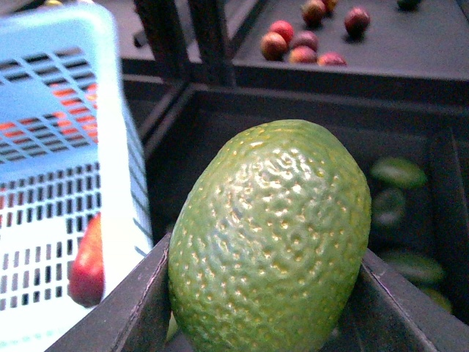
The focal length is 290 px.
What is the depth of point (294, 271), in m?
0.067
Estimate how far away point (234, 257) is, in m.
0.069
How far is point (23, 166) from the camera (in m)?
0.406
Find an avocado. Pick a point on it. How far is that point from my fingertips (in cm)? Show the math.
Where the fingertips would meet: pixel (257, 244), depth ≈ 10.0 cm
Avocado: pixel (271, 213), depth ≈ 6.9 cm
Ahead = object depth − fingertip depth = 6.9 − 10.0 = -3.1 cm
Right of the fingertips ≈ 0.1 cm
Down from the fingertips ≈ -1.4 cm
Total distance = √(ahead² + right² + down²) = √((-3.1)² + 0.1² + (-1.4)²) = 3.4 cm
